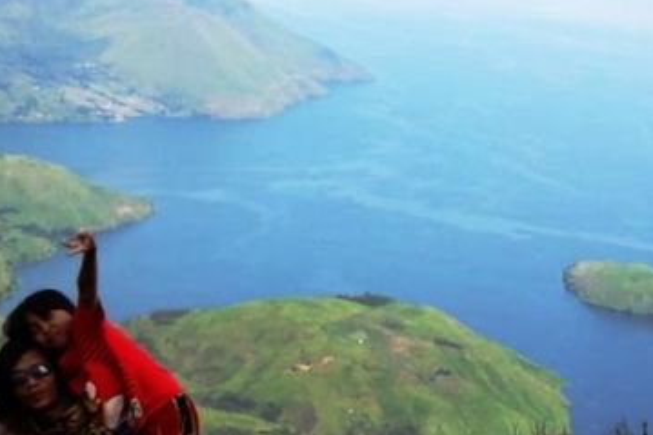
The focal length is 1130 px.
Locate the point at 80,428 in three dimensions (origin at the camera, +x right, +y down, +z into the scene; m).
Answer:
(-0.69, 0.59, 3.15)

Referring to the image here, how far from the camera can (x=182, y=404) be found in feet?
10.9

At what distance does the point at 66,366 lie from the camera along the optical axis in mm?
3264

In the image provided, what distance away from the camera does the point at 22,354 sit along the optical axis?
3.22m

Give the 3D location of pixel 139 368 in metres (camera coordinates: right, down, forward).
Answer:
(-0.55, 0.44, 3.30)

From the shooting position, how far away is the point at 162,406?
3.24 meters

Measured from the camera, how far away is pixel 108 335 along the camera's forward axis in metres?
3.32

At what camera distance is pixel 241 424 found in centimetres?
7544

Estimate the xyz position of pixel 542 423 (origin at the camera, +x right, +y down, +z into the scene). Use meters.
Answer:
(1.05, 1.00, 5.45)

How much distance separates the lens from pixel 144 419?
3221 millimetres

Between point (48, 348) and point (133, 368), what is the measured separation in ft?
0.82

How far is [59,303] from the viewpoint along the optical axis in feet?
11.0

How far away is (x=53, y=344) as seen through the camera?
329 centimetres
